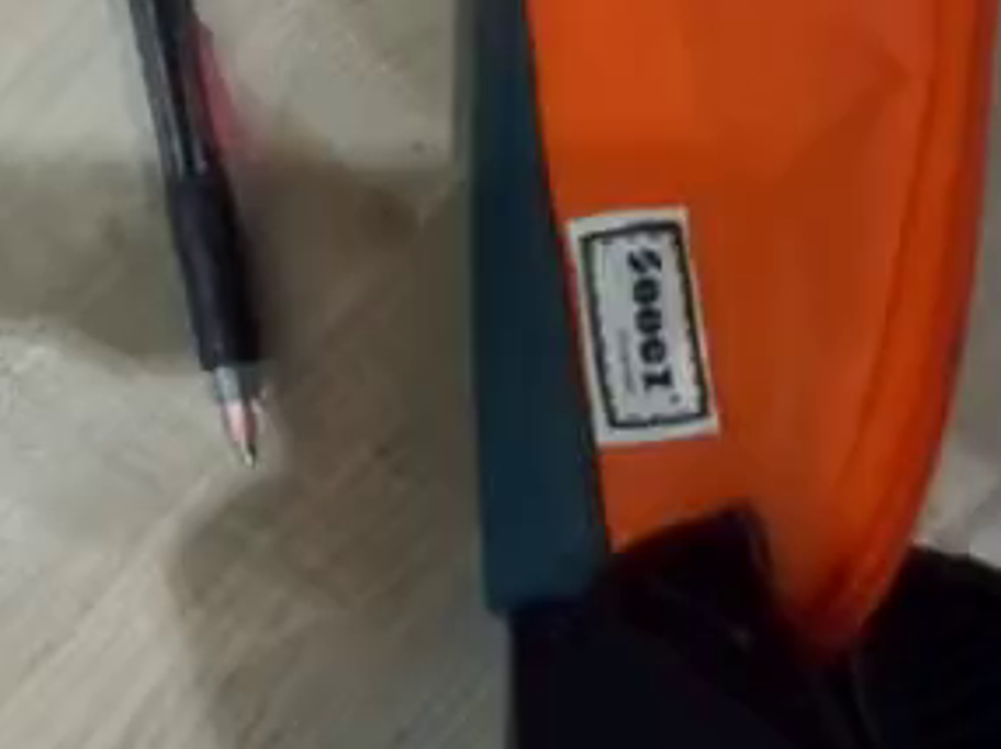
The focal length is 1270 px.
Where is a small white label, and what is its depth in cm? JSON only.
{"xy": [628, 264], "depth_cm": 19.2}
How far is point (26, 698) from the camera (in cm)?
22.5
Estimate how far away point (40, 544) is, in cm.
22.5
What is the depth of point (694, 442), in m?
0.187
